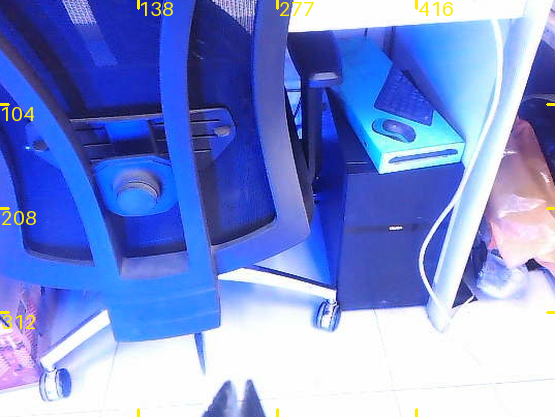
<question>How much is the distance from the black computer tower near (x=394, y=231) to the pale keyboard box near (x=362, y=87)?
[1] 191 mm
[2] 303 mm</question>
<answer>2</answer>
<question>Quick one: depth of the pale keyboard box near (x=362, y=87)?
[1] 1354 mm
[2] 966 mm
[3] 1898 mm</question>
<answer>2</answer>
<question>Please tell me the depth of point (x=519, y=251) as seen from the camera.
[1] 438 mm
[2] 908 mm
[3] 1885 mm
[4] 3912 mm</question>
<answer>2</answer>
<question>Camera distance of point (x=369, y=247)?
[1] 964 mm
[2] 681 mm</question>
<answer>1</answer>
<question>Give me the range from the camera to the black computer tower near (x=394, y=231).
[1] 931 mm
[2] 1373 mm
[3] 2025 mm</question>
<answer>1</answer>
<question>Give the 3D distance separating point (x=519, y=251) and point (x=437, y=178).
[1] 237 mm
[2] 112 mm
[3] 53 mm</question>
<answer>1</answer>
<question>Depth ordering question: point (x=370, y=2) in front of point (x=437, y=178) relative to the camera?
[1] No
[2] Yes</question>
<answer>2</answer>
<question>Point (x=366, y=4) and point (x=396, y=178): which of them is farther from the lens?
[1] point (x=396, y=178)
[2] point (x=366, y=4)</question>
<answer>1</answer>
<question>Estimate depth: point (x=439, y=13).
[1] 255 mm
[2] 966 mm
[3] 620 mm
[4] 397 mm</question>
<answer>3</answer>
